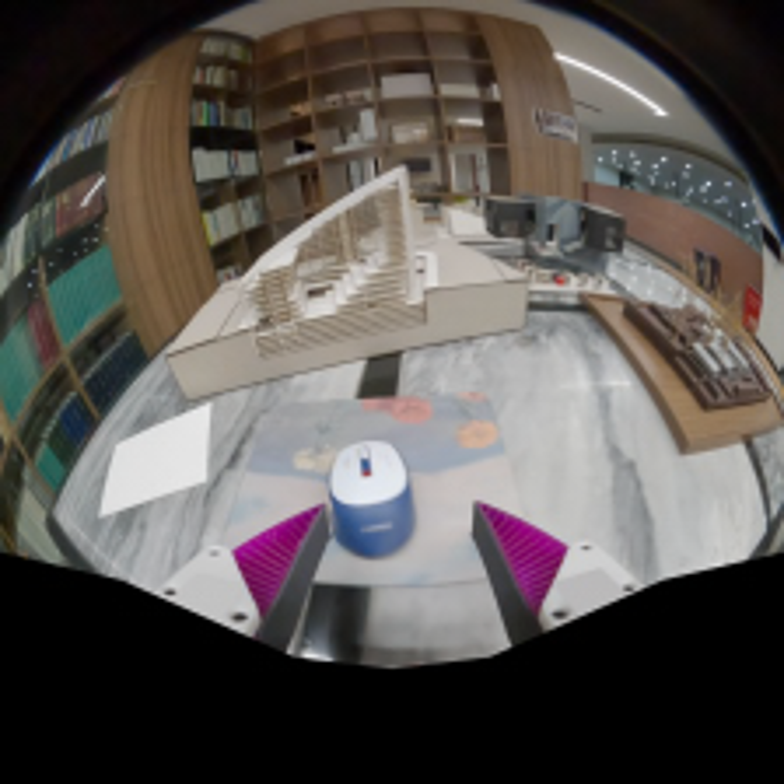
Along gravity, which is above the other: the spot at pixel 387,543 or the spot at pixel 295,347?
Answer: the spot at pixel 295,347
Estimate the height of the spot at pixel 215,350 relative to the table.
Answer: approx. 0.066 m
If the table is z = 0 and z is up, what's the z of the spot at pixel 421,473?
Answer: approx. 0.000 m
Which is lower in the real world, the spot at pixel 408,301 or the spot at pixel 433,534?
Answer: the spot at pixel 433,534
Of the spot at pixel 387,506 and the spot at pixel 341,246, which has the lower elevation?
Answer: the spot at pixel 387,506
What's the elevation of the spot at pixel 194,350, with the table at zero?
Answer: approx. 0.076 m
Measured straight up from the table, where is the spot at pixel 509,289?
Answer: approx. 0.073 m
